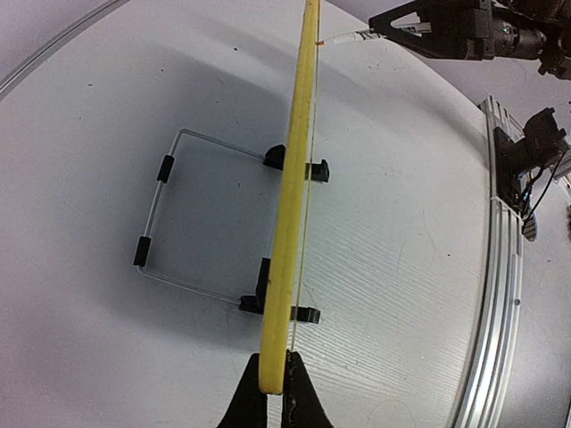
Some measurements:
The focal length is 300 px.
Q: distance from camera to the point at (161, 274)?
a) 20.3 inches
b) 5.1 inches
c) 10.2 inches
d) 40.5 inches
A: c
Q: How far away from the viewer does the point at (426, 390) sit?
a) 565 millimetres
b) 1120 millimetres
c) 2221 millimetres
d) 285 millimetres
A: d
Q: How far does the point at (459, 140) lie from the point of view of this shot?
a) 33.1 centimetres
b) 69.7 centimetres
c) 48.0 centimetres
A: c
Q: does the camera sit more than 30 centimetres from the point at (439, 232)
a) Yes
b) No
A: a
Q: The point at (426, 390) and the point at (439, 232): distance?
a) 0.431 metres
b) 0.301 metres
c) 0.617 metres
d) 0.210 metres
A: d
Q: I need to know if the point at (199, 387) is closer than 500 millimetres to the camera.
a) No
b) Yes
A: b
